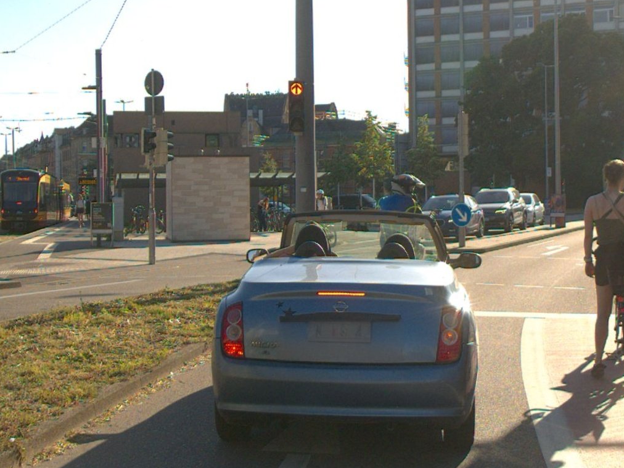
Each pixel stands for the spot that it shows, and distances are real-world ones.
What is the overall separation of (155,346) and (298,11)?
8.33 metres

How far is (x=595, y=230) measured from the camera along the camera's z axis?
28.6 ft

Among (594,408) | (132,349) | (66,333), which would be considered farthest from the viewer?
(66,333)

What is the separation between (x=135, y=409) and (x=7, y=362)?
6.08ft

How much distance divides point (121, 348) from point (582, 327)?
566cm

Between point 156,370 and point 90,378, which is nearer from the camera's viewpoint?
point 90,378

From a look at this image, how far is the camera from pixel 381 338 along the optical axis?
578 centimetres

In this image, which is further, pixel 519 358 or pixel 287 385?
pixel 519 358

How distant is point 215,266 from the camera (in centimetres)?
2340

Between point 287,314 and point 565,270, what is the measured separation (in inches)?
597

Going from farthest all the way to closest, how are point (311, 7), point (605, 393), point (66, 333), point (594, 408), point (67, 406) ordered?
point (311, 7) > point (66, 333) > point (605, 393) > point (594, 408) > point (67, 406)

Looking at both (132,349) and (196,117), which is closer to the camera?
(132,349)

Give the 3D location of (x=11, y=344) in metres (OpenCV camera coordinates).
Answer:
(-2.76, 0.97, 9.27)

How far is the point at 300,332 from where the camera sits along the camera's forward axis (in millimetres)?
5615

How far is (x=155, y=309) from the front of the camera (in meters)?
11.7

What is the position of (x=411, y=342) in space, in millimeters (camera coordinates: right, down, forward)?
(577, 598, 5767)

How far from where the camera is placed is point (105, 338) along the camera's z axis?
31.7 feet

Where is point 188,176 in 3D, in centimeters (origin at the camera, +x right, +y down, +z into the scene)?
(-427, -190, 3447)

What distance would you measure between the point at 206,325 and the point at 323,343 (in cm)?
514

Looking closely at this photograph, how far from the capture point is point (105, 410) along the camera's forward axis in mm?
6968

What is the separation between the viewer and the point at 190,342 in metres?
9.76

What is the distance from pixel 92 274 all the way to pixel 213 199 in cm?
1331

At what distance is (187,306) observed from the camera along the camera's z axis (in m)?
12.3
